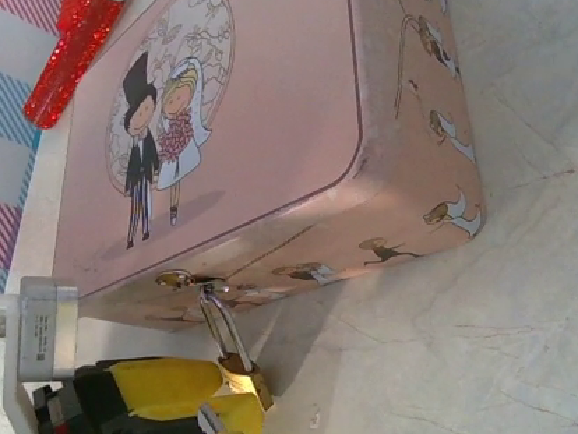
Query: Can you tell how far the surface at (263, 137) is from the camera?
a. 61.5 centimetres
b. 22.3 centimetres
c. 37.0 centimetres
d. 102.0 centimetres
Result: b
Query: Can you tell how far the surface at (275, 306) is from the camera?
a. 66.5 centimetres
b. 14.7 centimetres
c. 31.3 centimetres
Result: c
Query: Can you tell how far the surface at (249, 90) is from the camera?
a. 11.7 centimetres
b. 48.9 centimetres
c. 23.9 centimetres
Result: c
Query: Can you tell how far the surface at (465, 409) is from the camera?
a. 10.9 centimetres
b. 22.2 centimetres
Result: b
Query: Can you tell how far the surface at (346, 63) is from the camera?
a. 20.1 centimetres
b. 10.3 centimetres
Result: a
